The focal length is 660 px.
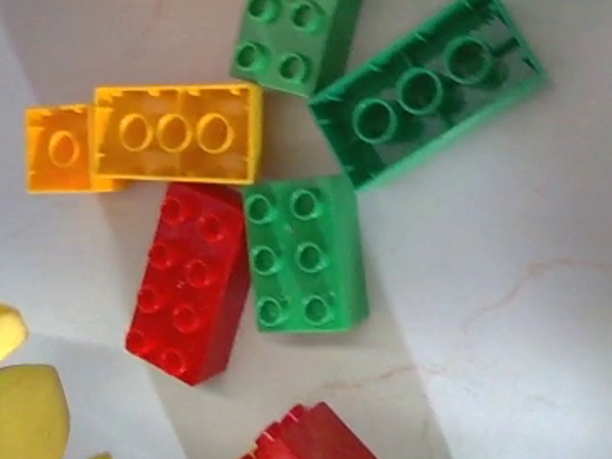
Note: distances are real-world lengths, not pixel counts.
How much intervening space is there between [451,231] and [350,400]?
6.8 cm

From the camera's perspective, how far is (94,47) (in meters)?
0.262

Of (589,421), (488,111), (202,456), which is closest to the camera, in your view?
(488,111)

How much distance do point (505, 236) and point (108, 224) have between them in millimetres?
153

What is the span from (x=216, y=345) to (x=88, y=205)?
0.083m

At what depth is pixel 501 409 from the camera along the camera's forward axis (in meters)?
0.204

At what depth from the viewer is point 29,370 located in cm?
9.4

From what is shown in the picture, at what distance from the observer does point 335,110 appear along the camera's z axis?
0.653 ft

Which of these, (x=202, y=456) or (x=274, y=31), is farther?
(x=202, y=456)

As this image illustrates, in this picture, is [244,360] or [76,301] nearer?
[244,360]

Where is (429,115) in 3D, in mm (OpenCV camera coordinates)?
(35, -33, 184)

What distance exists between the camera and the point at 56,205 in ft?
0.913

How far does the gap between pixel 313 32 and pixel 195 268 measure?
0.281 feet

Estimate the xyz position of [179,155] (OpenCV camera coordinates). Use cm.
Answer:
(-4.2, -2.5, 22.4)

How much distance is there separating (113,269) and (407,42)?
15.0 cm

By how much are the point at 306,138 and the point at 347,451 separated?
0.103 m

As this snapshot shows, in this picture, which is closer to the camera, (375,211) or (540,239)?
(540,239)

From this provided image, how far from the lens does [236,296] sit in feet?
0.766

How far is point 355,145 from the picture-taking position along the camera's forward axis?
197mm

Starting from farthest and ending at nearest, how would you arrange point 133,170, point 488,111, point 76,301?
point 76,301
point 133,170
point 488,111

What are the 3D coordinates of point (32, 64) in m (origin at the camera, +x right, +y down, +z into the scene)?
(-0.111, -0.068, 0.277)

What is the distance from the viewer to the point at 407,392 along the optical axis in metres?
0.218

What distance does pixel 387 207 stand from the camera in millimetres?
214
